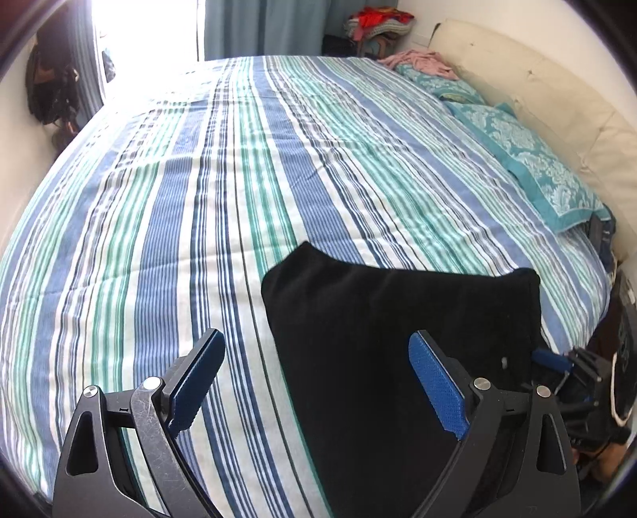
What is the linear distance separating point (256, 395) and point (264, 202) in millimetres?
236

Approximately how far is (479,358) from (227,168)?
16.24 inches

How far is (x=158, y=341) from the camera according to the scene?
19.2 cm

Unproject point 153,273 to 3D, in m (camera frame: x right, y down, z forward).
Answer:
(-0.181, 0.011, 0.232)

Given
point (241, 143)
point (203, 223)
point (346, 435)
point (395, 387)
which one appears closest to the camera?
point (346, 435)

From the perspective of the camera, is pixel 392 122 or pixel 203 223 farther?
pixel 392 122

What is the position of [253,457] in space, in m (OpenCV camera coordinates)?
(-0.049, 0.154, 0.146)

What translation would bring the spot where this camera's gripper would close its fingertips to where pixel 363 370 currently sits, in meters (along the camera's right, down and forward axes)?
(0.040, 0.051, 0.052)

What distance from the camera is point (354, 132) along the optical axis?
496mm

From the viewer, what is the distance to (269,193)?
326mm

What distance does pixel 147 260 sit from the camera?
24.0cm

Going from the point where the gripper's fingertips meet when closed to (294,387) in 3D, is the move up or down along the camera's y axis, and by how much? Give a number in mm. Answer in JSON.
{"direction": "down", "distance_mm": 60}

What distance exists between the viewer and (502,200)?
0.425 meters

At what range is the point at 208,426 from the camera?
0.507ft

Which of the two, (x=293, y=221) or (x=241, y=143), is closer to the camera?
(x=293, y=221)

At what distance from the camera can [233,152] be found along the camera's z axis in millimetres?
378

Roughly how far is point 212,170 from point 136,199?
135 millimetres

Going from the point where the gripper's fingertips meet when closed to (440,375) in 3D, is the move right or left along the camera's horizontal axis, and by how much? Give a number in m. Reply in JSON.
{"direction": "right", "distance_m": 0.048}

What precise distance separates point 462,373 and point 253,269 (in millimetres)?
219

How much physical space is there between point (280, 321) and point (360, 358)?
0.071 meters

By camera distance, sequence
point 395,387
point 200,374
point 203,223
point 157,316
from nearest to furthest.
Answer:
point 200,374, point 395,387, point 157,316, point 203,223

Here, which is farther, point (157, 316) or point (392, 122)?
point (392, 122)

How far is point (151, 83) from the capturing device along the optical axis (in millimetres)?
720

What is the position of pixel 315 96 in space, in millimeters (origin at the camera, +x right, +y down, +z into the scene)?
(1, -508, 616)

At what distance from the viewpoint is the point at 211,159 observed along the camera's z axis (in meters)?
0.359

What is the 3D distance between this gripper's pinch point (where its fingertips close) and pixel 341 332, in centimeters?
6.8

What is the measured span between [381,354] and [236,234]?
205mm
